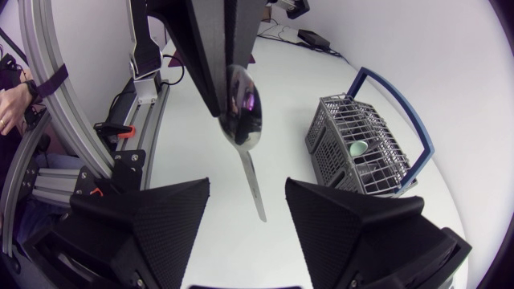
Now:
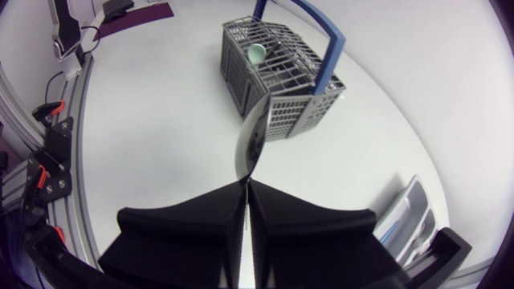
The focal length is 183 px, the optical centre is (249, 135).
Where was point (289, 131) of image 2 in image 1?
hidden
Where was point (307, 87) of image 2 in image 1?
[394, 188]
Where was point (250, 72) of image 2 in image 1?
[350, 166]
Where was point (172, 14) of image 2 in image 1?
[253, 61]
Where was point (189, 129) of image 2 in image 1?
[272, 199]
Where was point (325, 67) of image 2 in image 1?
[413, 173]
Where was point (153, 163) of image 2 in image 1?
[232, 226]
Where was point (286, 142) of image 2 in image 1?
hidden
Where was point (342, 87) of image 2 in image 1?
[415, 182]
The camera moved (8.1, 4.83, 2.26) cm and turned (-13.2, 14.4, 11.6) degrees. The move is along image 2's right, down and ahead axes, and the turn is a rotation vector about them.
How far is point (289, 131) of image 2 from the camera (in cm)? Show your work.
In image 1: hidden, so can't triangulate
Depth ~ 30.7 cm
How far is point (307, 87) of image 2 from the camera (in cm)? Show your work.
In image 1: (394, 188)
Lens distortion: too large to triangulate
Depth ~ 23.1 cm
